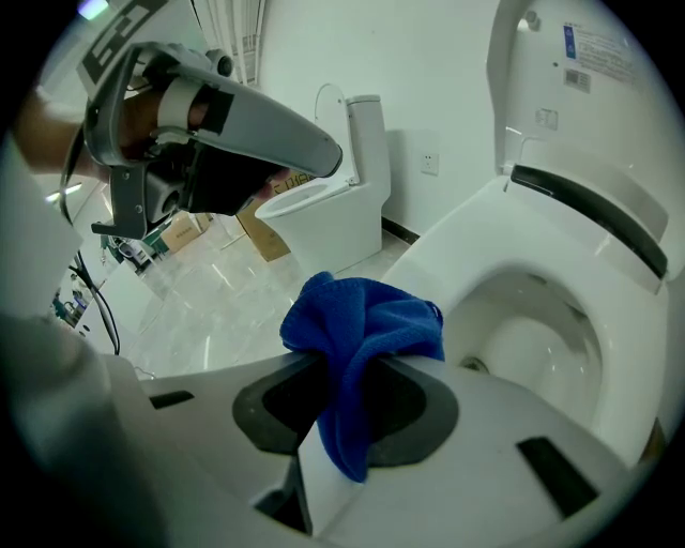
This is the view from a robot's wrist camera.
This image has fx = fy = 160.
Ranking the surface at column 477, row 158 and the surface at column 361, row 344 by distance from the camera, which comes out farther?
the surface at column 477, row 158
The surface at column 218, row 304 is how far from the camera in millimetres?
about 915 mm
Roughly how far is the surface at column 350, row 196 from the surface at column 477, row 158 in the actual scene in millimetres?
about 469 mm
